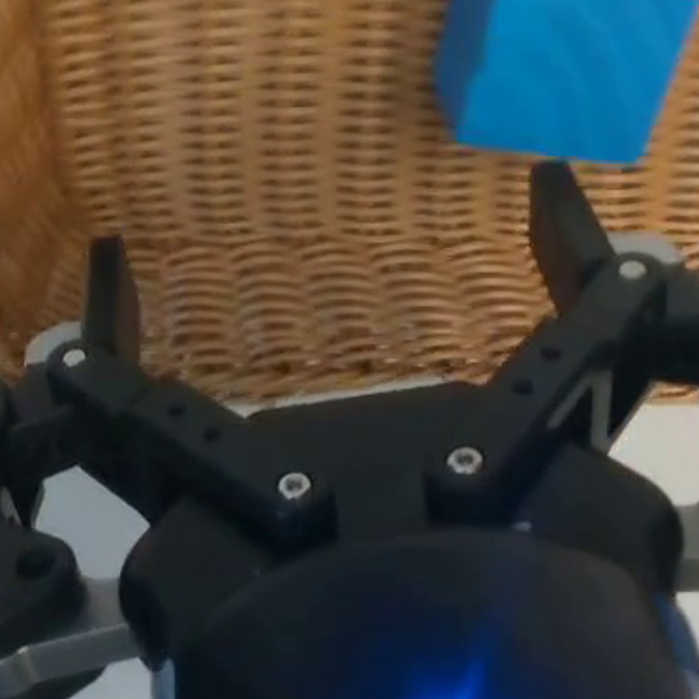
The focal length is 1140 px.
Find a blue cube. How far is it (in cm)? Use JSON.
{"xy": [566, 46], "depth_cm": 28.2}
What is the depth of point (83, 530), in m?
0.49
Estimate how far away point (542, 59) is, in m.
0.28
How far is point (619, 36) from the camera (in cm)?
28.0
